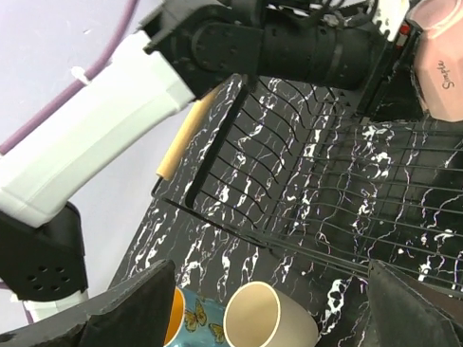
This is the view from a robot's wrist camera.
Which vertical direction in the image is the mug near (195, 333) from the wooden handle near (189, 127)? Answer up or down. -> down
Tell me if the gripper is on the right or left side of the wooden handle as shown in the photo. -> right
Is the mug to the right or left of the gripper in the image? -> left
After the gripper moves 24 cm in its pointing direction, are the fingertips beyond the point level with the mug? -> yes
